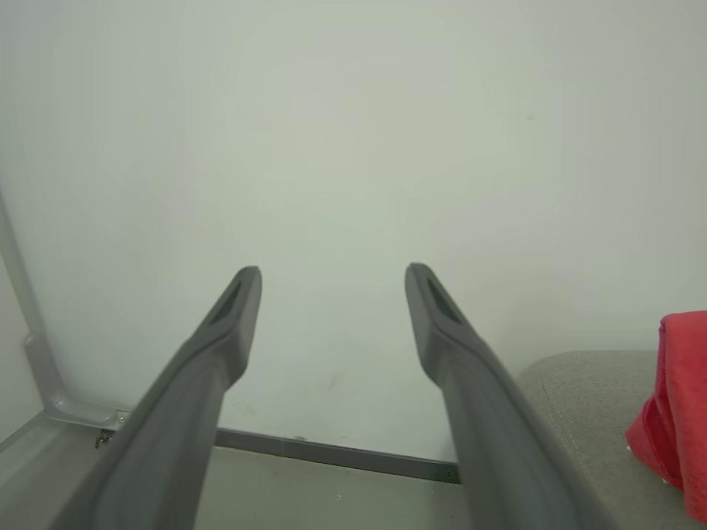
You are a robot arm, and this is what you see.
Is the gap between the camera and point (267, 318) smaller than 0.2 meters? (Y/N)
N
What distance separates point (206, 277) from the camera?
0.573 meters
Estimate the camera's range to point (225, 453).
0.694 meters
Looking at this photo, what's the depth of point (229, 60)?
0.447 meters
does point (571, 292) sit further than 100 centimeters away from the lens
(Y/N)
N
